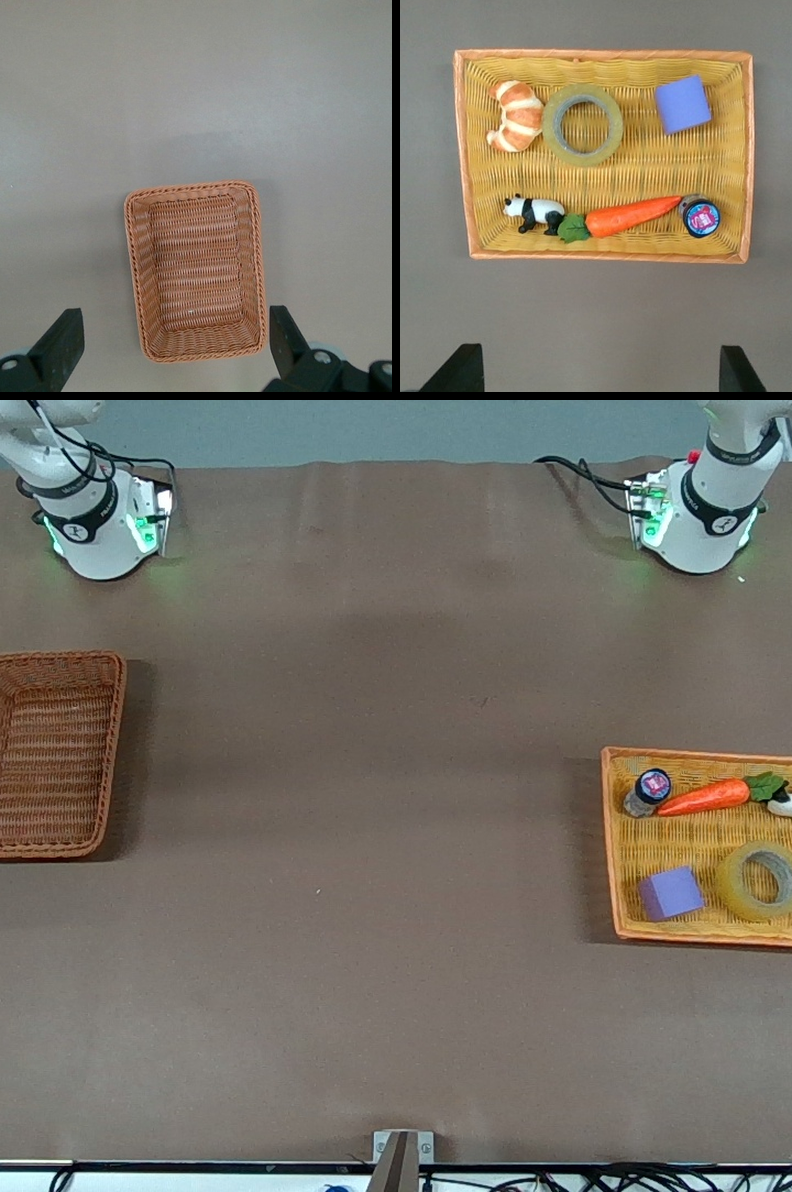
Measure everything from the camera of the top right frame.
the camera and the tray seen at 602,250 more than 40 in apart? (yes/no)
No.
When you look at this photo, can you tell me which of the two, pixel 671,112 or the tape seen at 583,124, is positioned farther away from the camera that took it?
The tape seen at 583,124.
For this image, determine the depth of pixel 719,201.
22.8 in.
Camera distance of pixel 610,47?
23.5 in.
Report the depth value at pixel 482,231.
23.3 in.
